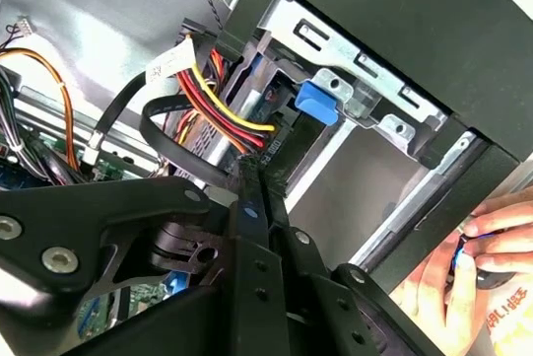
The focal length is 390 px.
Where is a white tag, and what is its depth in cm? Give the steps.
Position in the image: (176, 59)
Edges: (146, 80), (193, 49)
Apparent size = √((193 − 146)² + (80 − 49)²) = 56 px
True size ≈ 2.4 cm
Depth = focal length × true size / apparent size = 390 × 2.4 / 56 = 16.7 cm
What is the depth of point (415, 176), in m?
0.186
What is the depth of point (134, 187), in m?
0.100
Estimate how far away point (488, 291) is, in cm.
39.5
